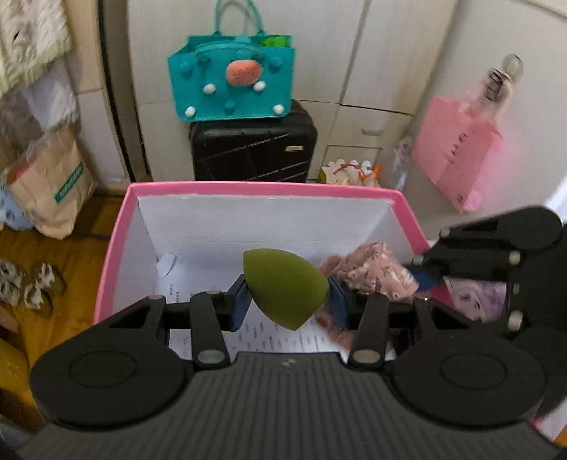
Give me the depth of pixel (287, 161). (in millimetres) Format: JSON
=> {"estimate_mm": 754}
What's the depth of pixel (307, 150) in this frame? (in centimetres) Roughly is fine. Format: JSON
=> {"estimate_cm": 75}
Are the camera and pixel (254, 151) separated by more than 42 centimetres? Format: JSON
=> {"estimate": true}
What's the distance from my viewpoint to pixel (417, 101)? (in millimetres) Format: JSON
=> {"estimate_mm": 902}
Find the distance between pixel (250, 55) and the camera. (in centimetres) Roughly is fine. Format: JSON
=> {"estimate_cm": 52}
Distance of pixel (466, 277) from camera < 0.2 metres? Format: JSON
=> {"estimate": true}
